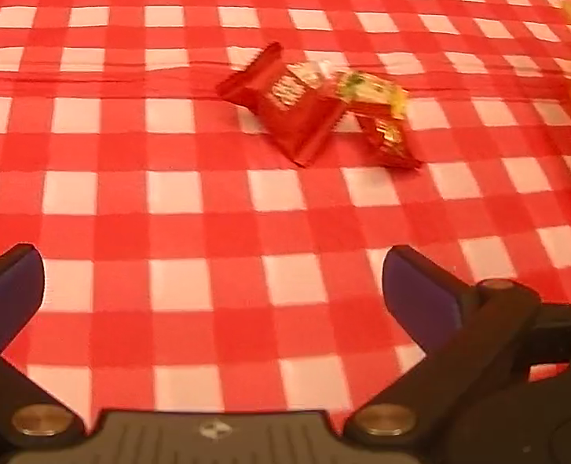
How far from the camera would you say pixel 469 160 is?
1.155 feet

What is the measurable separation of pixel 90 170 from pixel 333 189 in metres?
0.132

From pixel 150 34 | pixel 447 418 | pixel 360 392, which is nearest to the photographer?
pixel 447 418

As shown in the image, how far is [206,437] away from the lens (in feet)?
0.207

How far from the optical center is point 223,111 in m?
0.342

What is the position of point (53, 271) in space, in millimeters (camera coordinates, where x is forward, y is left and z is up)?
(264, 108, -22)

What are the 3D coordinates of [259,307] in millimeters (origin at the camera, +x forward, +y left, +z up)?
(272, 12, -35)

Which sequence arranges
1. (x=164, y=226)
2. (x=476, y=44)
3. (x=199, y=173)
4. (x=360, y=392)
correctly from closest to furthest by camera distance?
(x=360, y=392)
(x=164, y=226)
(x=199, y=173)
(x=476, y=44)

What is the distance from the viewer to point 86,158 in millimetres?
305

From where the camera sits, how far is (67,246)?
27.3 centimetres

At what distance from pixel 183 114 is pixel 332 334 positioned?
156mm

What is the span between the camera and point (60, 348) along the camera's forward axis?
242 millimetres

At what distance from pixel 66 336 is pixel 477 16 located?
412 mm

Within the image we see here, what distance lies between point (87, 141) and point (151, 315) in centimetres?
11.3

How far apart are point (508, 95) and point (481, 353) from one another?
0.360m

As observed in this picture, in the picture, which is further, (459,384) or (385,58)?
(385,58)

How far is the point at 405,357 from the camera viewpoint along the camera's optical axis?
0.268 m

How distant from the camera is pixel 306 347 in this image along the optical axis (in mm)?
264

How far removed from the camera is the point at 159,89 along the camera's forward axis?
0.342 m

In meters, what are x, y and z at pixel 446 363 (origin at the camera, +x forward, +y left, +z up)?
(0.080, -0.023, -0.019)

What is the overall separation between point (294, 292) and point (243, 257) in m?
0.030

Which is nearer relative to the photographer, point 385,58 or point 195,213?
point 195,213

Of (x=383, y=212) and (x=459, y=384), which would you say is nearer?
(x=459, y=384)
